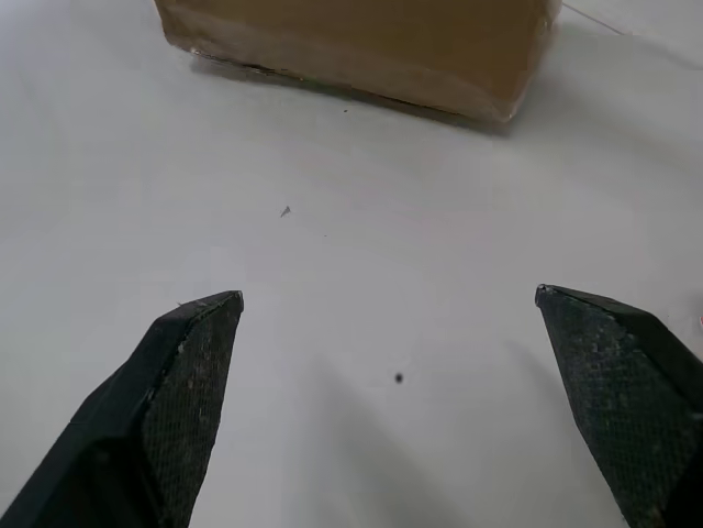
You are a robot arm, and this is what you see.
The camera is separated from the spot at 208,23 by 24 centimetres.
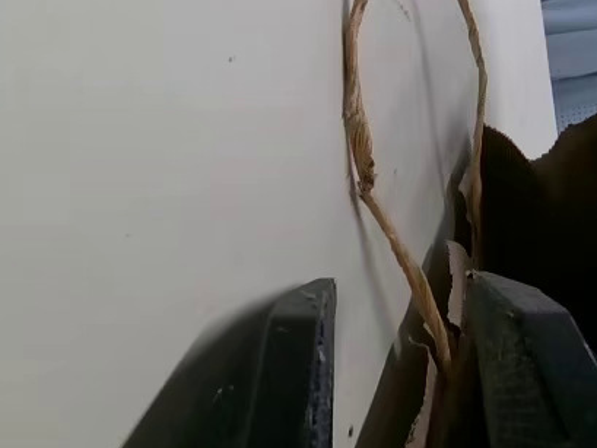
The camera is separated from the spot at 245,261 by 9 centimetres.
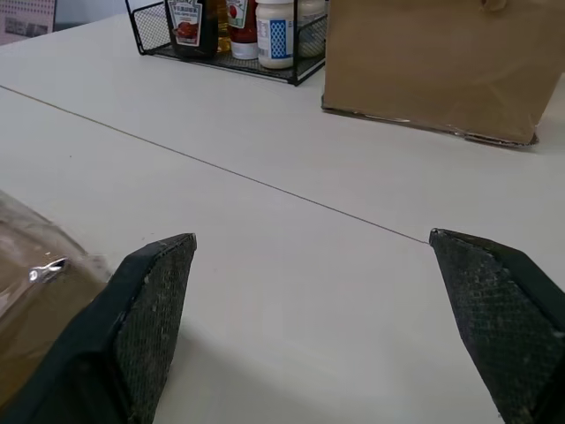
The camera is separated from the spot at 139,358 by 6 centimetres.
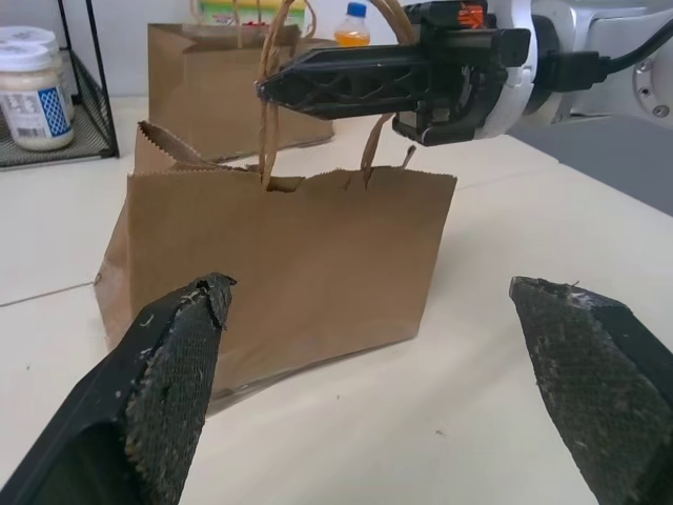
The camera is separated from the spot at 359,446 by 24 centimetres.
